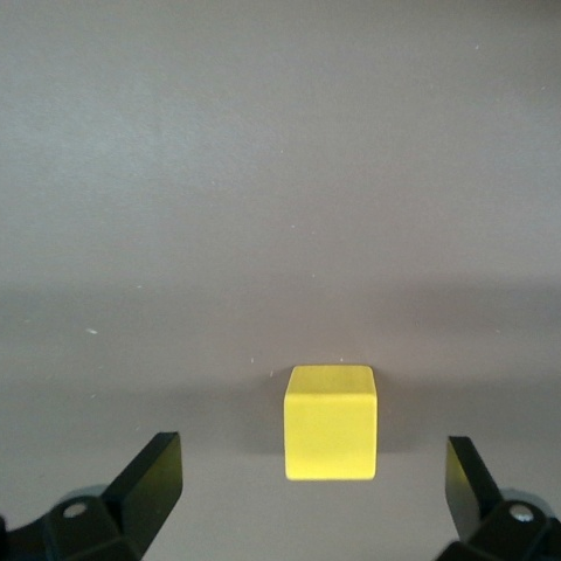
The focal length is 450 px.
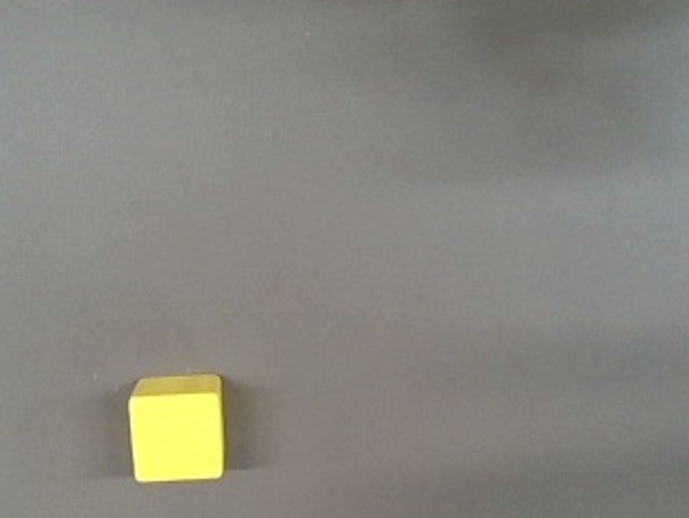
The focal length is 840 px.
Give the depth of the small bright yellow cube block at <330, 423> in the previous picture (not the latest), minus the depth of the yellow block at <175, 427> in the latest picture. -8.8 inches.
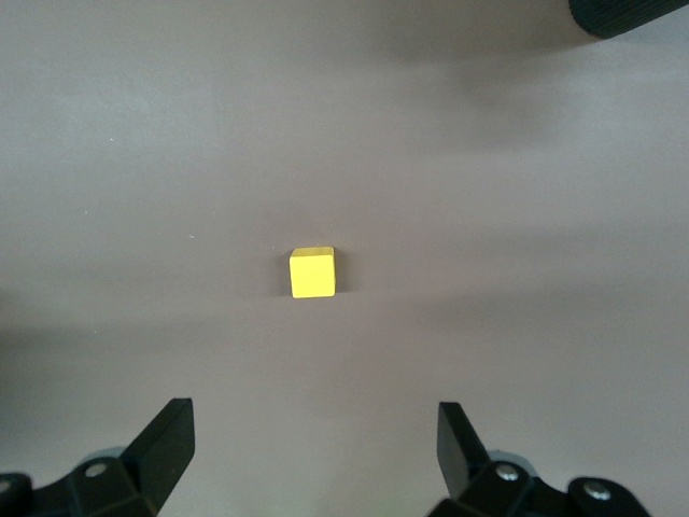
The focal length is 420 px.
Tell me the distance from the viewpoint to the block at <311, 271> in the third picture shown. 18.8 inches.
